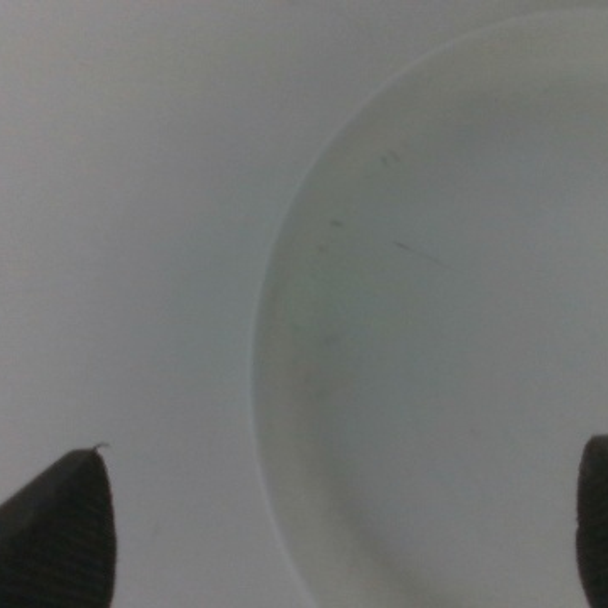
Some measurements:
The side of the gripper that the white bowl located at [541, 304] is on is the right.
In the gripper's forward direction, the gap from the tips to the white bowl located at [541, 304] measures 3.8 inches.
